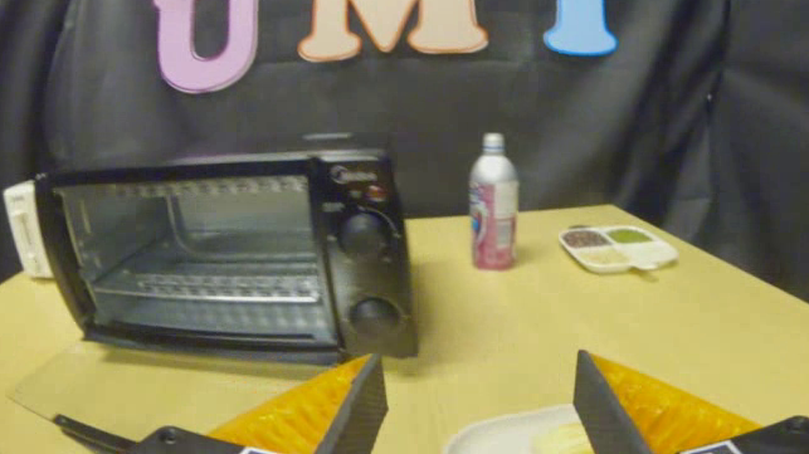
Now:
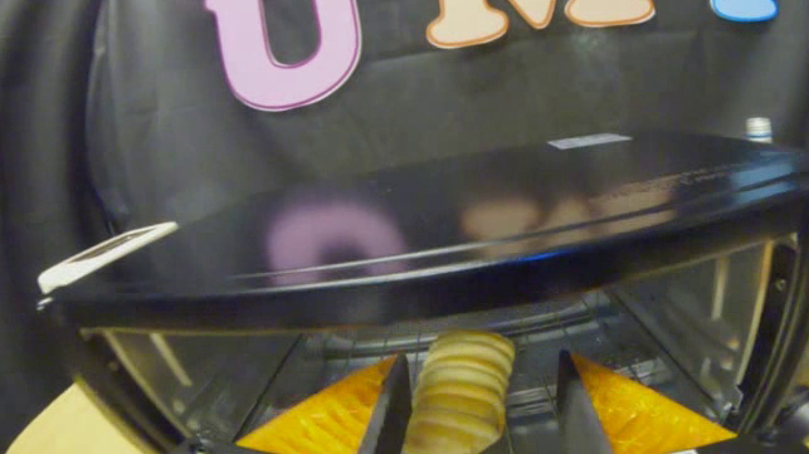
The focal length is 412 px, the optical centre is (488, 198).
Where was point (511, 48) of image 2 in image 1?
[364, 64]
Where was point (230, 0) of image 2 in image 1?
[172, 1]
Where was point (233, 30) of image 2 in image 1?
[169, 25]
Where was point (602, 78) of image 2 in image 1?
[432, 95]
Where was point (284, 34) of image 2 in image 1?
[205, 34]
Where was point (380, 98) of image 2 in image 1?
[263, 93]
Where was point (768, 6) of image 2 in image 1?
[606, 43]
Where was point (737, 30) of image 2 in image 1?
[568, 63]
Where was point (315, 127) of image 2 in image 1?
[215, 109]
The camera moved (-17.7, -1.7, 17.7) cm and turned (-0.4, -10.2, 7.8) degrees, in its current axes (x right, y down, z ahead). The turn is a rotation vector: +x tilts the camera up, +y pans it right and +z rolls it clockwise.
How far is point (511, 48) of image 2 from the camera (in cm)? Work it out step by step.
Same point in image 1: (364, 64)
Lens distortion: too large to triangulate
Depth ≈ 53.8 cm
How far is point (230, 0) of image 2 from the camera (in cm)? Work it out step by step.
Same point in image 1: (172, 1)
Lens distortion: too large to triangulate
Depth ≈ 49.5 cm
